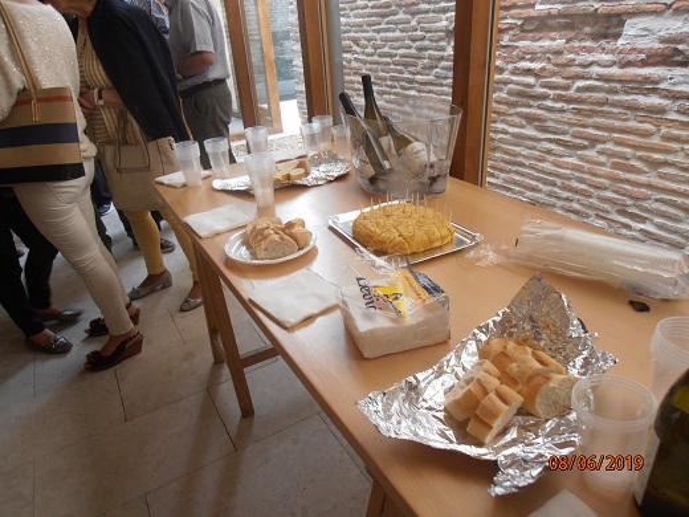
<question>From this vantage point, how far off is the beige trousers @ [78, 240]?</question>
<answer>2.07 m</answer>
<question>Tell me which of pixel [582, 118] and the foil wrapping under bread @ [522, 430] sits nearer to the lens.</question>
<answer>The foil wrapping under bread @ [522, 430]</answer>
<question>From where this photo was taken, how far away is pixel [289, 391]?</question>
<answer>2.24 m</answer>
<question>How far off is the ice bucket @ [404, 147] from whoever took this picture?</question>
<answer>1.72 m</answer>
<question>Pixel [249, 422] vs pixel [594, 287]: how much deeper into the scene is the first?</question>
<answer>0.88 m</answer>
